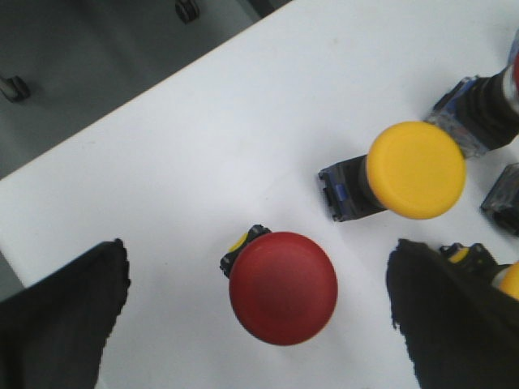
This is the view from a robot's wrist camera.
| the yellow button located at (415, 162) grip opening | 4 centimeters. |
| the red button located at (281, 279) grasp width | 4 centimeters. |
| the red button located at (281, 279) camera range | 14 centimeters. |
